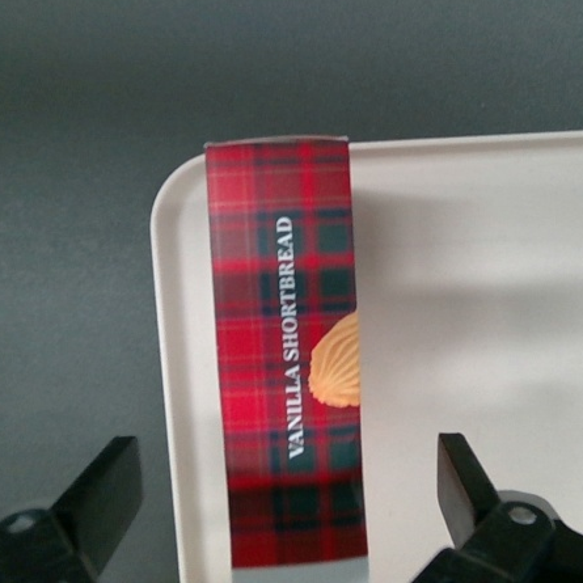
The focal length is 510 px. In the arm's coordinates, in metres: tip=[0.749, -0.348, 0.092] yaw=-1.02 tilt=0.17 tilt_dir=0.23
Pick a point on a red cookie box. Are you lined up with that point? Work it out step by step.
Red cookie box: at (288, 387)
Going straight down, the gripper lands at: (285, 438)
Error right in the picture ≈ 0.001 m
Error up in the picture ≈ 0.023 m
Picture right, in the arm's axes = (cos(yaw), sin(yaw)) = (cos(-1.02), sin(-1.02)) = (0.523, -0.852)
Picture up, in the arm's axes = (-sin(yaw), cos(yaw)) = (0.852, 0.523)
Move = error right × picture right + error up × picture up = 0.001 × (0.523, -0.852) + 0.023 × (0.852, 0.523) = (0.020, 0.011) m
New position = tip + move = (0.749, -0.348) + (0.020, 0.011) = (0.769, -0.337) m
Distance to move = √(0.020² + 0.011²) = 0.023 m
Lined up (within 0.02 m)? 0.023 ≥ 0.02, so no
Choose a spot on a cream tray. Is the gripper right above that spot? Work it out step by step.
Cream tray: at (554, 347)
Going straight down, the gripper lands at: (285, 438)
Error right in the picture ≈ 0.130 m
Error up in the picture ≈ 0.015 m
Picture right, in the arm's axes = (cos(yaw), sin(yaw)) = (cos(-1.02), sin(-1.02)) = (0.523, -0.852)
Picture up, in the arm's axes = (-sin(yaw), cos(yaw)) = (0.852, 0.523)
Move = error right × picture right + error up × picture up = 0.130 × (0.523, -0.852) + 0.015 × (0.852, 0.523) = (0.081, -0.103) m
New position = tip + move = (0.749, -0.348) + (0.081, -0.103) = (0.830, -0.451) m
Distance to move = √(0.081² + (-0.103)²) = 0.131 m
Lined up (within 0.02 m)? 0.131 ≥ 0.02, so no
